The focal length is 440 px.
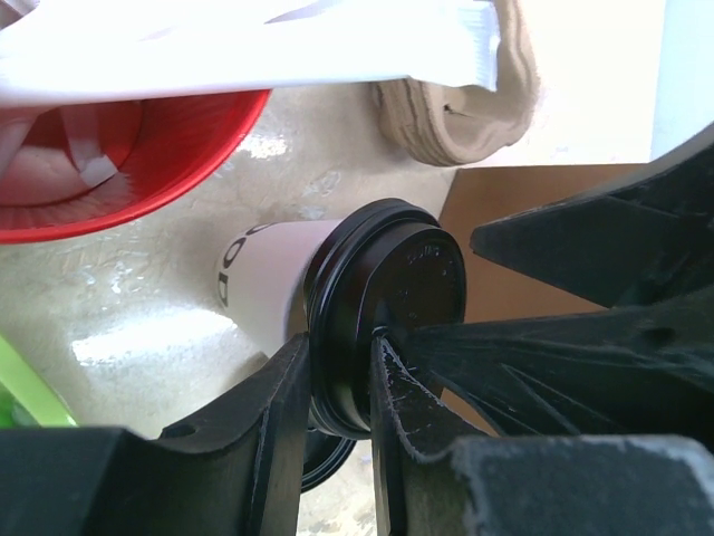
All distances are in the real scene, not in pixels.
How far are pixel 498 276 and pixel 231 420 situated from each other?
0.844ft

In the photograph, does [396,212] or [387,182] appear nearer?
[396,212]

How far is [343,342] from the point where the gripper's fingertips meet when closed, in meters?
0.012

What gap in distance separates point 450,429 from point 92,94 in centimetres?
10.9

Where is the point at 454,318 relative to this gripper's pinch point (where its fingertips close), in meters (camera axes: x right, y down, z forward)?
(0.045, -0.005, 0.029)

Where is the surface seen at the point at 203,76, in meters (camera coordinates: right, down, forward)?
(-0.035, -0.043, 0.094)

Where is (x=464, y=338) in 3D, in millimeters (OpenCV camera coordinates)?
(31, 21, 133)

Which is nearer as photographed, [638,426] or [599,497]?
[599,497]

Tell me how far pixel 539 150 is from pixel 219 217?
0.330 m

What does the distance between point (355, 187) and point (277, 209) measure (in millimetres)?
62

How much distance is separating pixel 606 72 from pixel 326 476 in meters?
0.516

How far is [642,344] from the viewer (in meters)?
0.098

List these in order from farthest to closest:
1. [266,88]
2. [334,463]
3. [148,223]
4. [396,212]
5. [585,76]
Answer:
[585,76] → [334,463] → [148,223] → [396,212] → [266,88]

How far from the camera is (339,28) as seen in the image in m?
0.085

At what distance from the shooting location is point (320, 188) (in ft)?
0.933

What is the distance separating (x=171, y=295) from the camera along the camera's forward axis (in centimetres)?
23.7

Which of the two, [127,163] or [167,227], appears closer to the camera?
[127,163]

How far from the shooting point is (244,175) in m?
0.252

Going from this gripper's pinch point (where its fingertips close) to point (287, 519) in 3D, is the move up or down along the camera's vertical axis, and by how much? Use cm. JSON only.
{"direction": "down", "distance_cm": 3.1}

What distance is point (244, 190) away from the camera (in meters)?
0.254

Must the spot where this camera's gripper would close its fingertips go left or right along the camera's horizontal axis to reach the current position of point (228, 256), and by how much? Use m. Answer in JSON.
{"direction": "left", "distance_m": 0.063}

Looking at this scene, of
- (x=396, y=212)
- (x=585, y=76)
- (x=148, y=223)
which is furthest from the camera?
(x=585, y=76)

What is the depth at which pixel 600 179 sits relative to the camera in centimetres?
28.2

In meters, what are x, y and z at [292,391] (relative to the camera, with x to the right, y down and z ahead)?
(-0.017, 0.028, 0.101)

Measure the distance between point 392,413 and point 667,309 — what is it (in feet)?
0.223

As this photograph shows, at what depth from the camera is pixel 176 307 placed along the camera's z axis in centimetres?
24.0

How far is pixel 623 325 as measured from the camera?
0.341ft
